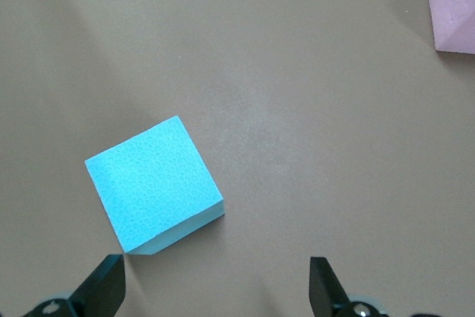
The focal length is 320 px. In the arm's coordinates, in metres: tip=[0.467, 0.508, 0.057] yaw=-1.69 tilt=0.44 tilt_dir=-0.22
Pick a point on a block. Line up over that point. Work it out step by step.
Block: at (159, 194)
Where the gripper would land: (221, 261)
Offset right in the picture ≈ -0.034 m
Offset up in the picture ≈ 0.037 m
Picture right, in the arm's axes = (cos(yaw), sin(yaw)) = (cos(-1.69), sin(-1.69)) = (-0.119, -0.993)
Picture up, in the arm's axes = (-sin(yaw), cos(yaw)) = (0.993, -0.119)
Move = offset right × picture right + offset up × picture up = -0.034 × (-0.119, -0.993) + 0.037 × (0.993, -0.119) = (0.041, 0.029) m
Target = tip + move = (0.467, 0.508) + (0.041, 0.029) = (0.508, 0.537) m
Length of the move = √(0.041² + 0.029²) = 0.050 m
Lined up already (within 0.02 m)? 0.050 ≥ 0.02, so no
